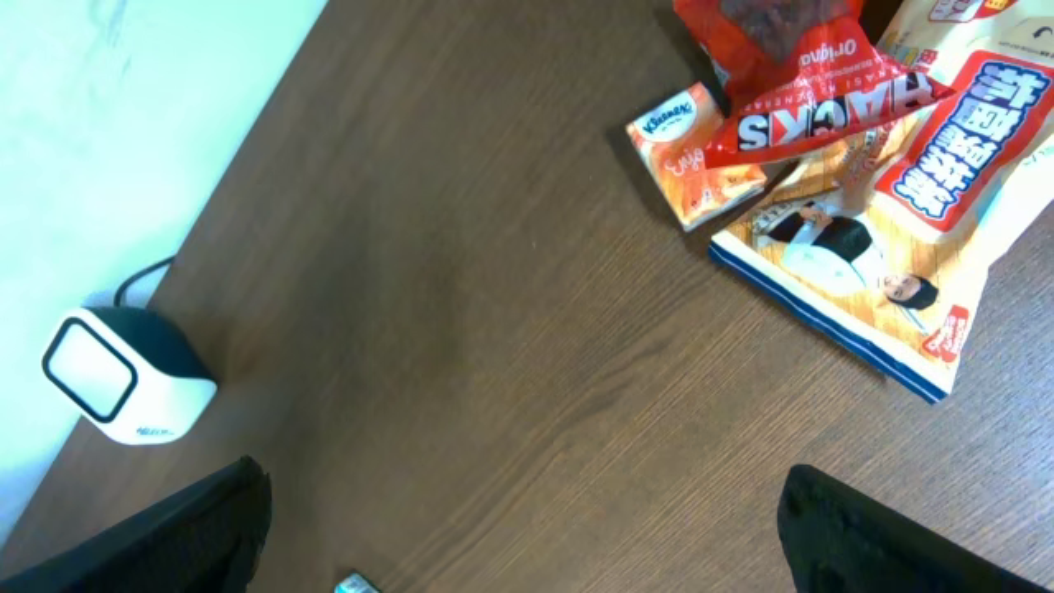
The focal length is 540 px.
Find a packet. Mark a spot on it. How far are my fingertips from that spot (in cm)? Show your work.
Where the fingertips would meet: pixel (521, 491), depth ≈ 9.5 cm
Packet: pixel (671, 132), depth ≈ 32.1 cm
Forward = object depth − fingertip depth = 32.1 − 9.5 = 22.6 cm
Right of the fingertips ≈ 9.0 cm
Down from the fingertips ≈ -13.3 cm
Total distance = √(forward² + right² + down²) = √(22.6² + 9.0² + (-13.3)²) = 27.7 cm
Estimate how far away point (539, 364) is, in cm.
38.0
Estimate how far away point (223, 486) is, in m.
0.082
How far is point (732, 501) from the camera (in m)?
0.325
